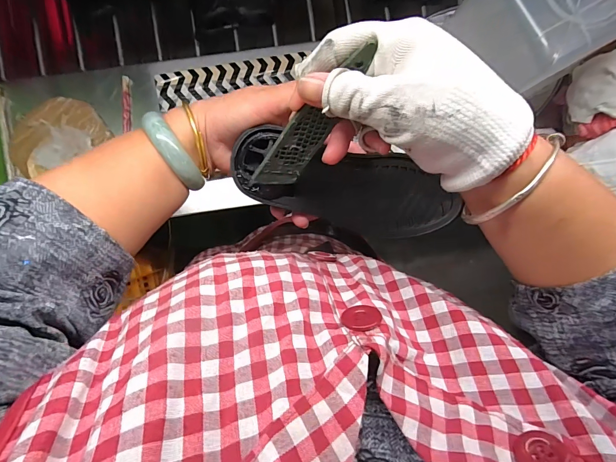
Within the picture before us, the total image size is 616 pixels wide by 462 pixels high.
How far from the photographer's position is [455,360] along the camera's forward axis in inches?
8.07

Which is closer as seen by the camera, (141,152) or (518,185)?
(518,185)

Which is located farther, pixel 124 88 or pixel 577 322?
pixel 124 88

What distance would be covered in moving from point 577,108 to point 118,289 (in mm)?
572

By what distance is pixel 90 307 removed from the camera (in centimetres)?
24.2

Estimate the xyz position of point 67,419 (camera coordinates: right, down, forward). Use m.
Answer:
(-0.099, 0.077, 0.140)

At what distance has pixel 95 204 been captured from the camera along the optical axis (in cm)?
23.2

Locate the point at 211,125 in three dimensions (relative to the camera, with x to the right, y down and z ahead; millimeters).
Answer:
(-73, -81, 259)

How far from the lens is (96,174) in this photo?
23.8 cm

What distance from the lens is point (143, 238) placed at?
0.267 meters

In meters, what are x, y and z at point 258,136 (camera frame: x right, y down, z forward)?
(-0.038, -0.072, 0.261)

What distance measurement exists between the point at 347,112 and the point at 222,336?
0.450ft

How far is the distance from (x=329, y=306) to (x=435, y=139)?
11.4cm

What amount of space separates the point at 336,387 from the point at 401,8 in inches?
23.82

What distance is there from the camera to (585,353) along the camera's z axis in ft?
0.689

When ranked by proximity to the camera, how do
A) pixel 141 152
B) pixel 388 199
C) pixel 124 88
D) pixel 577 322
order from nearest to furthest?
pixel 577 322, pixel 141 152, pixel 388 199, pixel 124 88

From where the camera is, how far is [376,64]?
7.06 inches

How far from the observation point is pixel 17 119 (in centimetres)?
52.1

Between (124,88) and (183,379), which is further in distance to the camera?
(124,88)

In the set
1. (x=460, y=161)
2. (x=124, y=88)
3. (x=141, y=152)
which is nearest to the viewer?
(x=460, y=161)

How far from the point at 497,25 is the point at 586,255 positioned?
1.015ft

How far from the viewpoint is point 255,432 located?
0.494ft

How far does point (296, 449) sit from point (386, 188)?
220 mm
